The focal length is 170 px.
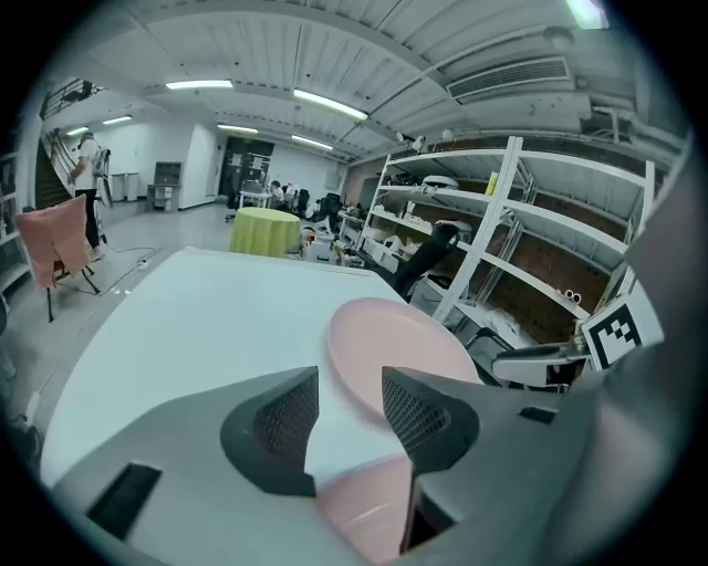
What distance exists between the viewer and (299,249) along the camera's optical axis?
2754 mm

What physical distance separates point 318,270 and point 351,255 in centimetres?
224.2

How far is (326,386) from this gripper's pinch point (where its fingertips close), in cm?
11.1

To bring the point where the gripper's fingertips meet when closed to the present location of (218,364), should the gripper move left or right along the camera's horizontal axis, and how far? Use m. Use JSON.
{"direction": "left", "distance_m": 0.168}

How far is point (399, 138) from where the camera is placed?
205.6 centimetres

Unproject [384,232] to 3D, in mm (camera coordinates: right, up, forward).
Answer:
(498, 829, 2706)

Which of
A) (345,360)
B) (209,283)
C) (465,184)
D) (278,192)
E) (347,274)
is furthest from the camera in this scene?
(278,192)

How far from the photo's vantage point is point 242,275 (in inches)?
12.94

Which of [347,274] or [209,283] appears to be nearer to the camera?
[209,283]

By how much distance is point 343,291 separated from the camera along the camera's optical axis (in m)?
0.409

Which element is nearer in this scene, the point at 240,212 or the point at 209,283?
the point at 209,283

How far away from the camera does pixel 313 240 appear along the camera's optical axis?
92.64 inches

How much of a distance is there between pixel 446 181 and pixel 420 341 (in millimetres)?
1935

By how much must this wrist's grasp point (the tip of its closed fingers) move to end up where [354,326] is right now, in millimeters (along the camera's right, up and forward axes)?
(-8, -24, 174)

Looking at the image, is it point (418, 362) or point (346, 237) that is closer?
point (418, 362)

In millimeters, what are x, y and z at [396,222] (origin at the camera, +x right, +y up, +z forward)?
(806, 1144, 3058)

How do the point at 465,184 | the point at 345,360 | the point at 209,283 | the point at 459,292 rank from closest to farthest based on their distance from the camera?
the point at 345,360 < the point at 209,283 < the point at 459,292 < the point at 465,184

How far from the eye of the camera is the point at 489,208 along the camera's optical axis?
1012 millimetres

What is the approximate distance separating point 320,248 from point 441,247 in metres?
1.500

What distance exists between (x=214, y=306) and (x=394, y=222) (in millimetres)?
3295

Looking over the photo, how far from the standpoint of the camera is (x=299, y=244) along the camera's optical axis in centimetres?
272.7

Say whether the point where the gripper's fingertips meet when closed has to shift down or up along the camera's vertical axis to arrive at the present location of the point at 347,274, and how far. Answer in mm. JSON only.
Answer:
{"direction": "up", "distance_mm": 76}

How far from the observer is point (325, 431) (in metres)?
0.134

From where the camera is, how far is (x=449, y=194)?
1.359m

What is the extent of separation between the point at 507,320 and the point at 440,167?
1922 mm

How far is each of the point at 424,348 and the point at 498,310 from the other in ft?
5.023

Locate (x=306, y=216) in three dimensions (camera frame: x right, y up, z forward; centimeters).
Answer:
(-180.3, 251.1, 596.8)
